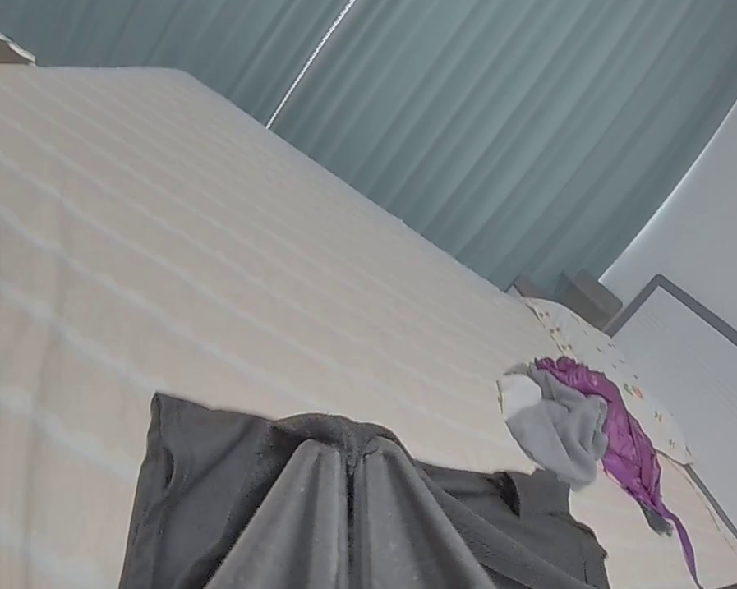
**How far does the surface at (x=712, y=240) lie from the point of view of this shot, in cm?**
149.7

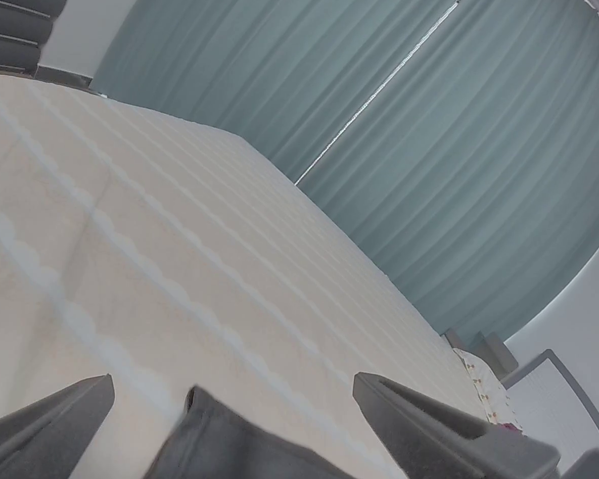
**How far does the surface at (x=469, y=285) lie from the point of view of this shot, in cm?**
148.2

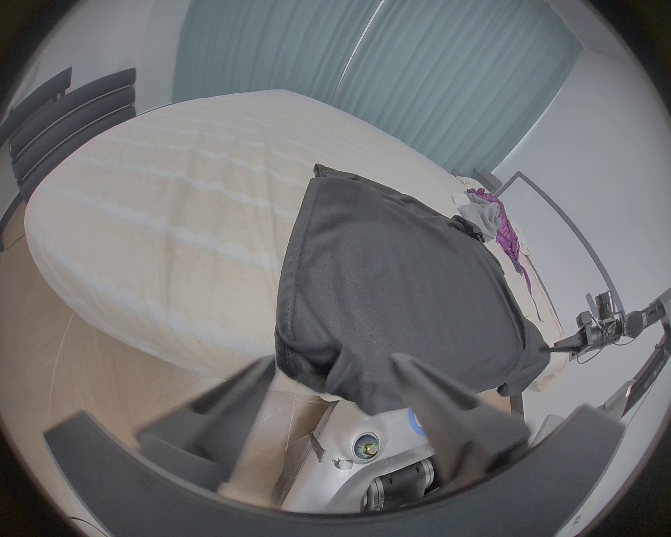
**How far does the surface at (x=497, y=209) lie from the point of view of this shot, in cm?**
52.3

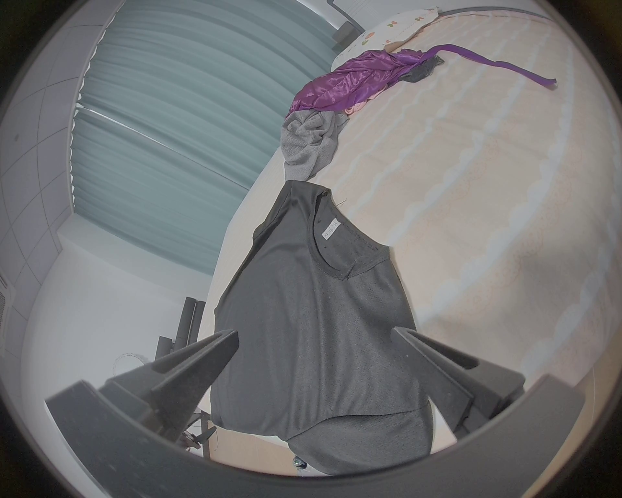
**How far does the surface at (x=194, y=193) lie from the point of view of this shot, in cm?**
154.8

